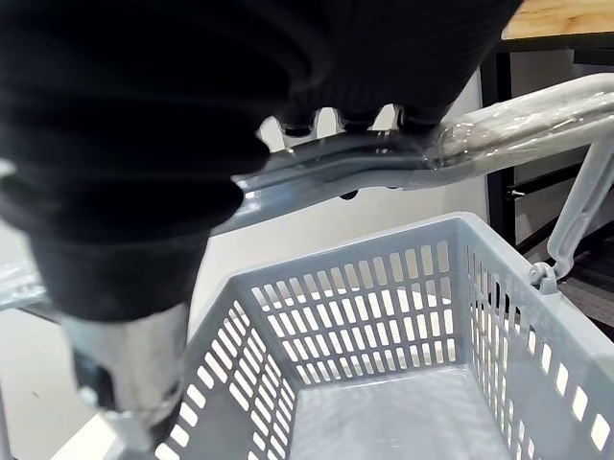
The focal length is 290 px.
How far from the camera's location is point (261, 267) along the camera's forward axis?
12.11 inches

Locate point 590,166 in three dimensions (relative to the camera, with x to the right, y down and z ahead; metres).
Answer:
(0.111, -0.029, 0.109)

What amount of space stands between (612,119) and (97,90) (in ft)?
0.42

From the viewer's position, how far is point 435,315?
0.38 meters

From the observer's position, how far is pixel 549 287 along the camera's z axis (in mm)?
146

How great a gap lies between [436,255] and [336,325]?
0.428 ft

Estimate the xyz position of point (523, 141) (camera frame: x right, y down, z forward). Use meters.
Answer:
(0.065, -0.029, 0.084)

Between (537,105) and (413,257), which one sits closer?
(537,105)

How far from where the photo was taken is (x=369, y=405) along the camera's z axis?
0.33 meters

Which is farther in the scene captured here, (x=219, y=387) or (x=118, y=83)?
(x=219, y=387)

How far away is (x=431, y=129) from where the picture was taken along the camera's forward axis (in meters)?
0.09

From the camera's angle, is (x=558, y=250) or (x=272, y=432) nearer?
(x=558, y=250)

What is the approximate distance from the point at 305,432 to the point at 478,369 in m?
0.20

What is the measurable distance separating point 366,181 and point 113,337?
8.0cm

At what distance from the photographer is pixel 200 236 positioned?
0.207ft

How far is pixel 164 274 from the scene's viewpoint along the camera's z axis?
2.51 inches

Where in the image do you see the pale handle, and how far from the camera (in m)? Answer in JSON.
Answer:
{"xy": [384, 158], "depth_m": 0.088}

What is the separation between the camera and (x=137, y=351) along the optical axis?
0.07 meters
